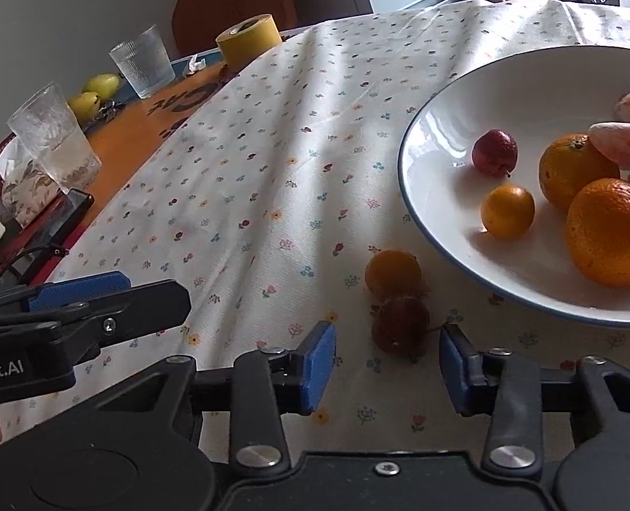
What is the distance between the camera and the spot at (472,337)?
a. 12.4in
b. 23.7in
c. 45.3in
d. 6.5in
d
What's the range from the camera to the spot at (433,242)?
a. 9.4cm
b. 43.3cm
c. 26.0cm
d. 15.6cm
d
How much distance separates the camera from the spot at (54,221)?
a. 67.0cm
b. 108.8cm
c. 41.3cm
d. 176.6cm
c
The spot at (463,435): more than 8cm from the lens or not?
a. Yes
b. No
a
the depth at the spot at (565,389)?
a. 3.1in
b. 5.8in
a
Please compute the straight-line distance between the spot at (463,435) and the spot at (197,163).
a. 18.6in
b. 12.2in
b
